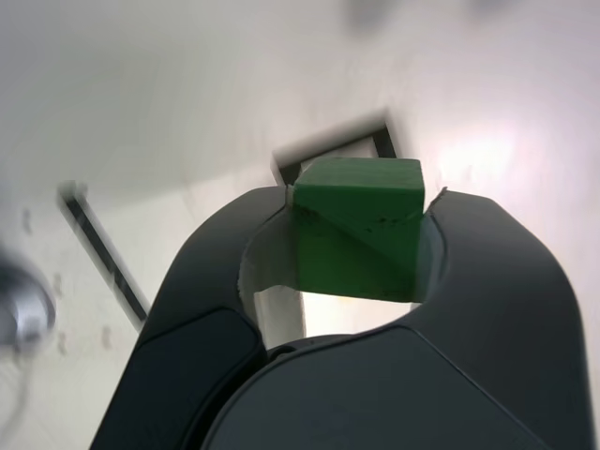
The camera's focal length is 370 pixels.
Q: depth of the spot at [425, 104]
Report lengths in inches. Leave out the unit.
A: 10.9
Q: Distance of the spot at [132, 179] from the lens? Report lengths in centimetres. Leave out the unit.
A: 31.4
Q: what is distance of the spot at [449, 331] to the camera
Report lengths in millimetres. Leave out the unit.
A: 61
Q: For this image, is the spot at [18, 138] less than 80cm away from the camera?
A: yes
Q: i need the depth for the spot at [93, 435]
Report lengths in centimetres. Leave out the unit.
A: 42.8
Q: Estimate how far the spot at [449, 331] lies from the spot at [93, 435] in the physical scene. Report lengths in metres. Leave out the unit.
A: 0.508
